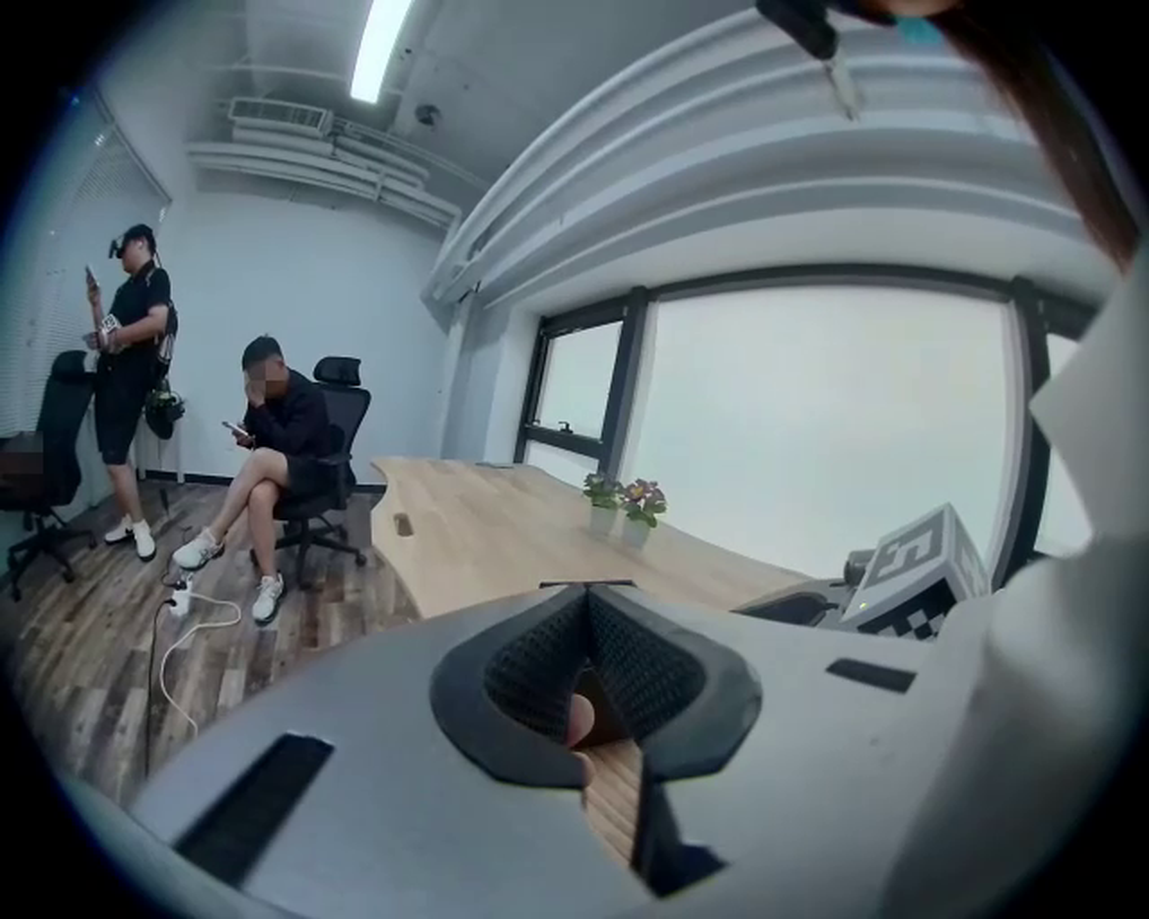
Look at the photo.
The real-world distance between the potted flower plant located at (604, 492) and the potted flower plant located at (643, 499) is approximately 94mm.
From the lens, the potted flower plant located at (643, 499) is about 583mm away.
